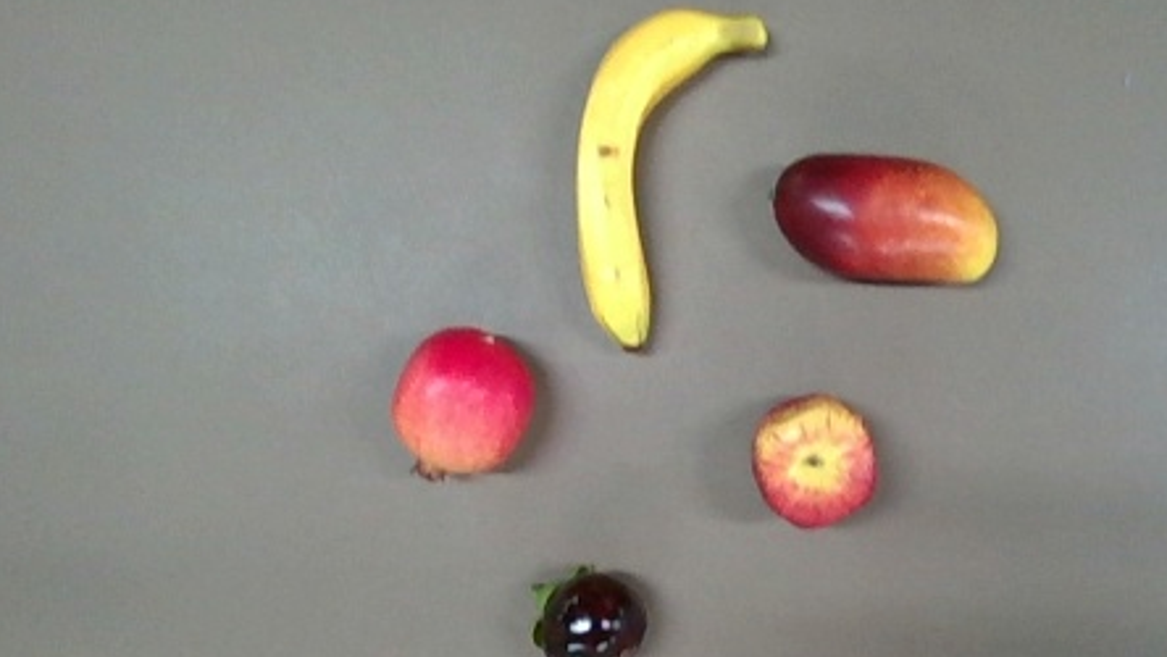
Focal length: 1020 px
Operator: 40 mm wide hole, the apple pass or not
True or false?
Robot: false
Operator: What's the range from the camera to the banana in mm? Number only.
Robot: 544
